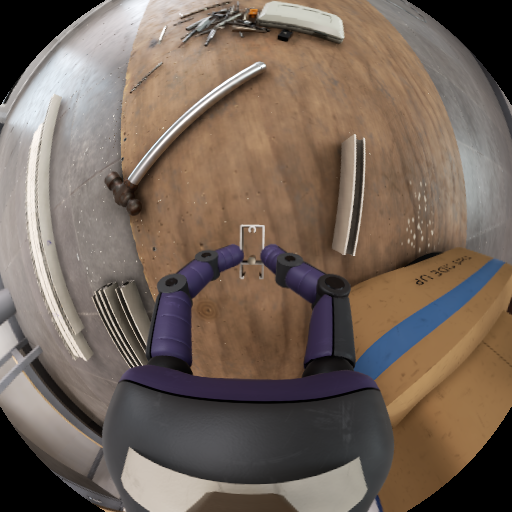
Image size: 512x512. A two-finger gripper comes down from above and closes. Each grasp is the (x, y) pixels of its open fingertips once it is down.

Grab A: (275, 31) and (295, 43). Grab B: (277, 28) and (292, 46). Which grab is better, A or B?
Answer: A

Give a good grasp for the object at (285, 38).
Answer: [[273, 33], [296, 40]]

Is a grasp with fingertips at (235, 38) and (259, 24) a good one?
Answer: No

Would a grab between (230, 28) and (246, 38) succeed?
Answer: Yes

